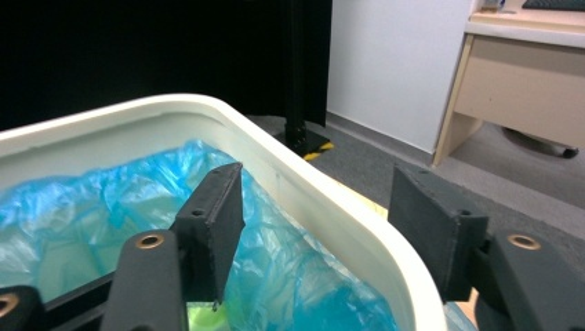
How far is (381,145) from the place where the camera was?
1.747 m

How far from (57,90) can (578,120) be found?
186.3 centimetres

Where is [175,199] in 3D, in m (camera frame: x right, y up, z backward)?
(-0.058, -0.017, -0.150)

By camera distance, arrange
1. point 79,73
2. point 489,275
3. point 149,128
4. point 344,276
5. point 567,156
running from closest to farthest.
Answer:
1. point 489,275
2. point 344,276
3. point 149,128
4. point 79,73
5. point 567,156

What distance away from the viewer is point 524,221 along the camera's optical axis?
4.078 feet

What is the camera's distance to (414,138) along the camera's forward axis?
1584 millimetres

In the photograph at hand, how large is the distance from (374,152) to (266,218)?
164.6 cm

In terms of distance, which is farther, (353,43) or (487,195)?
(353,43)

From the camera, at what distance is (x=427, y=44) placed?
4.324 ft

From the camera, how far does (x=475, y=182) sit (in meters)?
1.452

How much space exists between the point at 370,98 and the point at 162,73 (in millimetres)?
1075

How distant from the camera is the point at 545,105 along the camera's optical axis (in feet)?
3.668

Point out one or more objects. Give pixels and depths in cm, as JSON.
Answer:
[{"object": "blue bag", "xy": [83, 213], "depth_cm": 14.6}]

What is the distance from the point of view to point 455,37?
4.011ft

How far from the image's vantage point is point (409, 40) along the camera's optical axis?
4.495 feet

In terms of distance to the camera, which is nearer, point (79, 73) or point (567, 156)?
point (79, 73)

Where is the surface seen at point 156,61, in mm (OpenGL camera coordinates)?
(-560, 436, -1238)

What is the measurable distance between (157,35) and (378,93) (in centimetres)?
110.4
